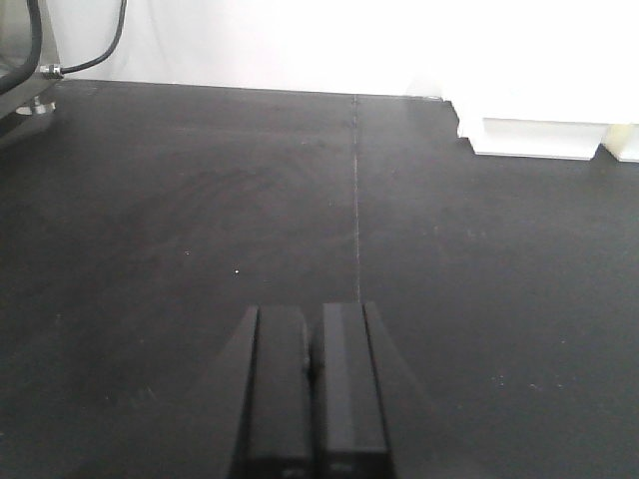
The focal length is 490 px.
**distance from camera to the surface at (250, 153), in cm?**
56

**Find the distance between the surface at (92, 439) and the surface at (603, 186). [cm]**
51

**please estimate depth for the surface at (610, 293)
[cm]**
37

**Looking at this photo, is the surface at (603, 186) farther from the camera than the surface at (90, 325)?**
Yes

**How much distance separates the camera from the surface at (92, 439), in cm?**
26

